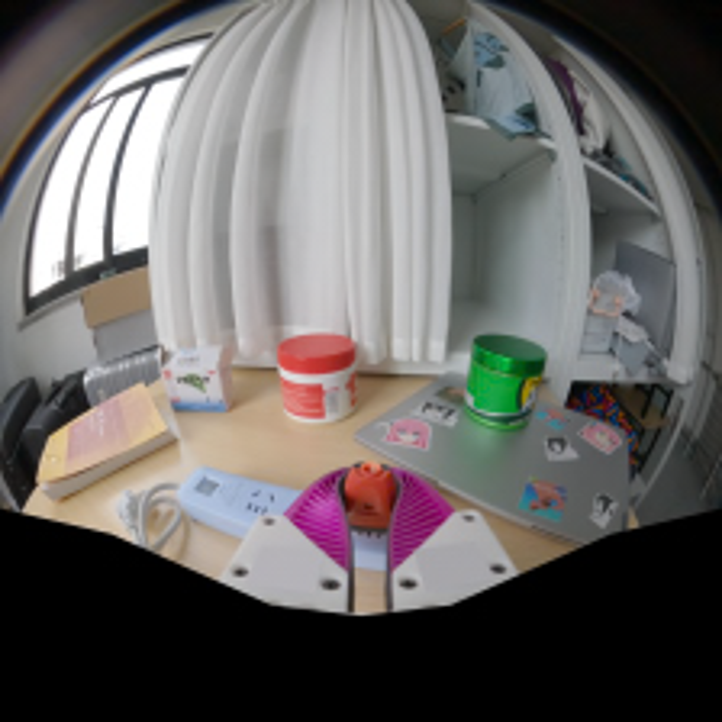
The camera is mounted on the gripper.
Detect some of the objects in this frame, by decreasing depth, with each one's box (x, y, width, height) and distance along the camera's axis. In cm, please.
- small white box: [161, 345, 71, 68], 32.9 cm
- white jar with red lid: [277, 332, 81, 90], 30.4 cm
- green jar: [464, 335, 84, 94], 26.0 cm
- silver laptop: [355, 374, 274, 171], 20.1 cm
- white power strip: [177, 467, 123, 71], 17.6 cm

